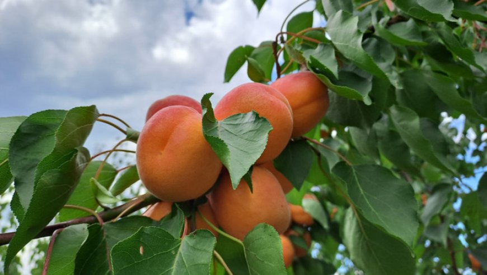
Width of the cluster of apricot seen at x=202, y=167 please. I need it in meters.
Answer:
0.112 m.
Do you know how wide the ripe apricot seen at x=176, y=155 is, in meters?
Answer:
0.050 m.
The thin twig seen at x=328, y=148 and the cluster of apricot seen at x=202, y=167: distance, in meters?
Answer:
0.145 m.
From the camera, how far is the thin twig seen at x=328, y=148, in meters?
Answer:
0.471 m.
Estimate how far from the lens the cluster of apricot seen at x=202, y=167 is. I need it in meters.
Answer:
0.351 m.
Compute the depth of the ripe apricot seen at x=176, y=155 in camera coordinates. I need it in meters.
Answer:
0.350 m.
